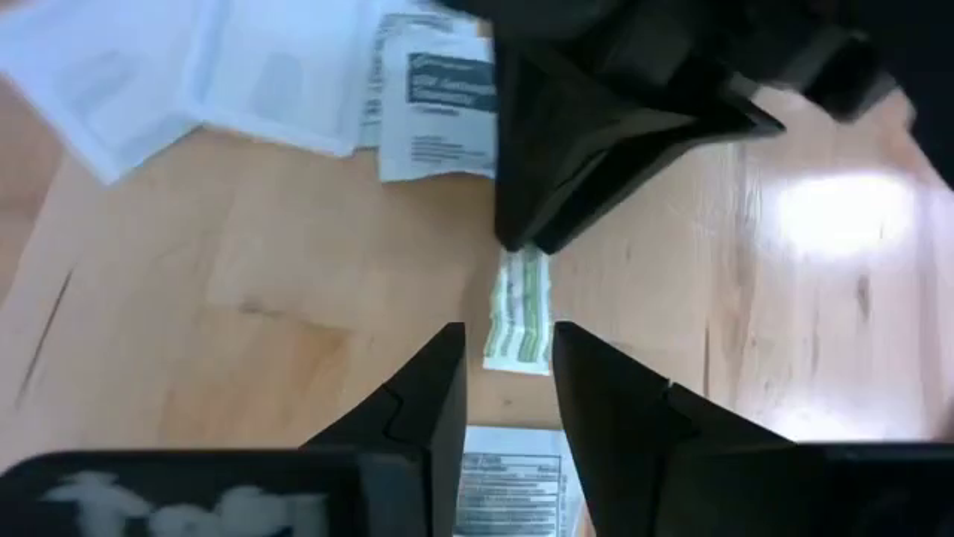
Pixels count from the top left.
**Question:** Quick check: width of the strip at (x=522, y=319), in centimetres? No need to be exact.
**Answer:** Probably around 2cm.

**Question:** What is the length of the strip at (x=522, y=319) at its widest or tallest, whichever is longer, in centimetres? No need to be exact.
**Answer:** I make the strip at (x=522, y=319) about 4cm.

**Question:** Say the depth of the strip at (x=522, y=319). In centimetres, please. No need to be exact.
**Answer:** The depth is 17cm.

